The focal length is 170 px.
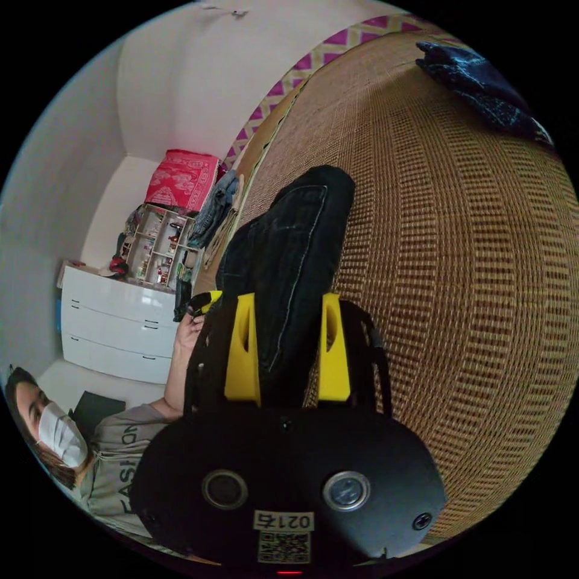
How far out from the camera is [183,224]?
2788 mm

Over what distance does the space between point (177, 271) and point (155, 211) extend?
4.212 ft

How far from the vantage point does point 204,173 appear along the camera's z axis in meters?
2.463

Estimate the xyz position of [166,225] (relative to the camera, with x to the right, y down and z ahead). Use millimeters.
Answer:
(-2385, -1324, 2639)

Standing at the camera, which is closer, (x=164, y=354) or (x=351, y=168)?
(x=351, y=168)

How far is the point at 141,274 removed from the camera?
8.189 ft

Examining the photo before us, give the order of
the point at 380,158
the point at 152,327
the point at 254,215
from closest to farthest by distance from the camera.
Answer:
the point at 380,158
the point at 254,215
the point at 152,327

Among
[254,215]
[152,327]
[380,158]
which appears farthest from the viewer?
[152,327]

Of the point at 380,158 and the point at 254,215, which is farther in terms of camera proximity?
the point at 254,215

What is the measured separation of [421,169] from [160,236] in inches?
148.14

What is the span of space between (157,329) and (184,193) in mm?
2393

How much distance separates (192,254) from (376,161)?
11.492 feet

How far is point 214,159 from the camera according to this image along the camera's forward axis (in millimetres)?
2480

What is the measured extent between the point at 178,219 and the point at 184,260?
0.829 meters

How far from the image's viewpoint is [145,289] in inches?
84.87

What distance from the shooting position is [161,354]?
229.1cm

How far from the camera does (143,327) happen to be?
2.130m

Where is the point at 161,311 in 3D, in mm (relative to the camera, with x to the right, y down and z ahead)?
(-2113, 295, 2327)

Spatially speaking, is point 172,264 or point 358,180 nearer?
point 358,180

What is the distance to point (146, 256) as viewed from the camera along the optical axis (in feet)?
8.340

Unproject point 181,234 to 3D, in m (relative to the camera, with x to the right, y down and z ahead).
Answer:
(-2.094, -1.138, 2.807)

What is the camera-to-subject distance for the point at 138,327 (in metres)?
2.083

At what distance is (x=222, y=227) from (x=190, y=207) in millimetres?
2459
